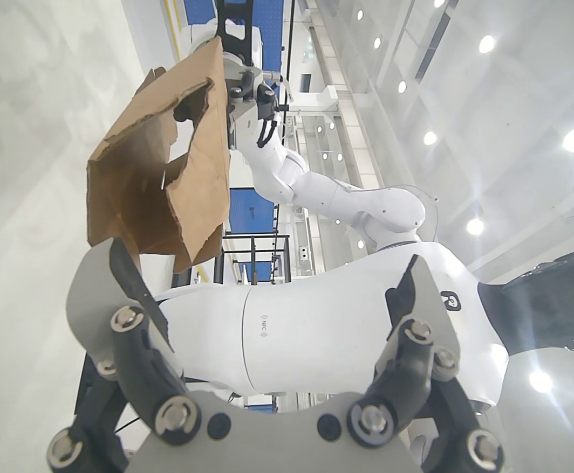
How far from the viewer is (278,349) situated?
44.1 centimetres

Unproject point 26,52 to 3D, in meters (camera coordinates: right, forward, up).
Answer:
(-0.256, 0.223, 0.182)

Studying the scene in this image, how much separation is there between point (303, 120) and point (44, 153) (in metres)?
7.270

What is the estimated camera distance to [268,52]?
267.2cm

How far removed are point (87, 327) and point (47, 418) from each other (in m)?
0.302

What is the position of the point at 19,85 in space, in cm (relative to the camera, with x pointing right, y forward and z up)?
(-25.4, 21.8, 14.5)

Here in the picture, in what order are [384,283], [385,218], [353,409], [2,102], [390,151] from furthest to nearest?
[390,151] → [385,218] → [384,283] → [2,102] → [353,409]

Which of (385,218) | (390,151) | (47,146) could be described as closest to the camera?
(47,146)

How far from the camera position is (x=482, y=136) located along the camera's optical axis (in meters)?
4.057

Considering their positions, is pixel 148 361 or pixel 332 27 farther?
pixel 332 27

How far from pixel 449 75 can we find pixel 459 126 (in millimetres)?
926

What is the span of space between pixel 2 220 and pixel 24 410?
7.11 inches

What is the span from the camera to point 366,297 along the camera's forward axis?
0.436 meters

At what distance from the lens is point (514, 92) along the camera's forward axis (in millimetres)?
3565

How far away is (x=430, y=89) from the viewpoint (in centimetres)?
481.4

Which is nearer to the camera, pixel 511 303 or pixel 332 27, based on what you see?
pixel 511 303

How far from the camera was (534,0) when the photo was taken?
10.148 ft

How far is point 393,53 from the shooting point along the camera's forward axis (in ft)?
17.959

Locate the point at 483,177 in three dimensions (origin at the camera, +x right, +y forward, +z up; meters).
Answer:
(3.089, 4.073, 0.929)

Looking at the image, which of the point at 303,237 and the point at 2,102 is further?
the point at 303,237

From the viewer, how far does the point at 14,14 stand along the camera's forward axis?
0.203 meters

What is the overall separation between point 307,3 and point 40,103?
924.4 cm

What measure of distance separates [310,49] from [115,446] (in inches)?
333.13
